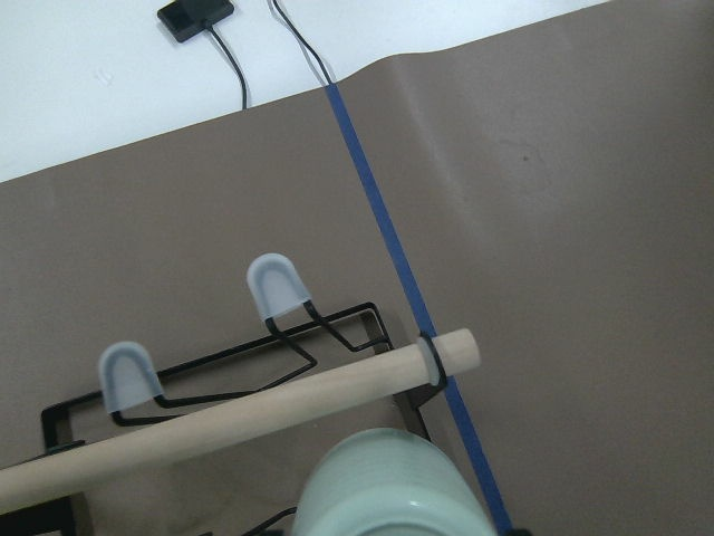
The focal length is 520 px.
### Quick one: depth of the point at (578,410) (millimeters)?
About 340 mm.

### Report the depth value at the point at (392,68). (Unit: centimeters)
About 42.6 cm.

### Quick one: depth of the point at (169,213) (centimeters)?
It's 39.4 cm away.

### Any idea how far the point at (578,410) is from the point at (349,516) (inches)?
Somewhere around 9.5 in.

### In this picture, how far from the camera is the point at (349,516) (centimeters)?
About 15.0 cm.

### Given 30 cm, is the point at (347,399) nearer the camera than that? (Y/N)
Y

